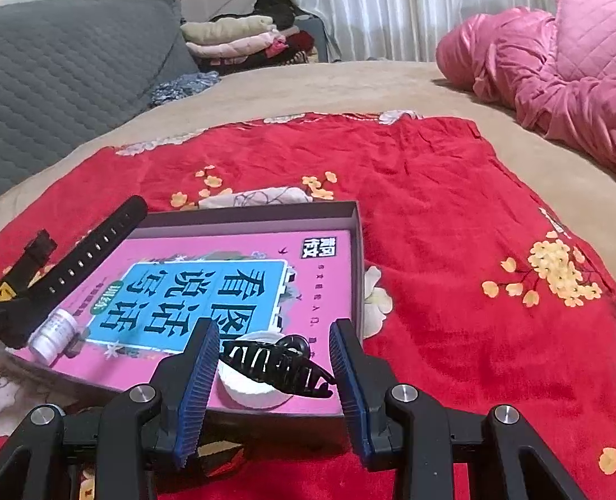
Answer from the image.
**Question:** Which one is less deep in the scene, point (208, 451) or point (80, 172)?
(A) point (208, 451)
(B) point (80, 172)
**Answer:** A

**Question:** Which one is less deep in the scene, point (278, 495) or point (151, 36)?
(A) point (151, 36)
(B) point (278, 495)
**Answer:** B

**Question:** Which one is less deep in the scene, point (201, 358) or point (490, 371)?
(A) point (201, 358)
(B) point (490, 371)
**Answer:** A

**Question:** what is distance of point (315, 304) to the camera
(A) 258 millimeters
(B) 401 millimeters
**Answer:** A

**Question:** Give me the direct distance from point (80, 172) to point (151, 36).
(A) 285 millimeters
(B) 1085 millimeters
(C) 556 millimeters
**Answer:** B

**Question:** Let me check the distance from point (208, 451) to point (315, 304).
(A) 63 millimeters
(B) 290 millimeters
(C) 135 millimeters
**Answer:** C

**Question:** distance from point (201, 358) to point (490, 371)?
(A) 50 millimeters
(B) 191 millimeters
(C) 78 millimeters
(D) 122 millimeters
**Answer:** B

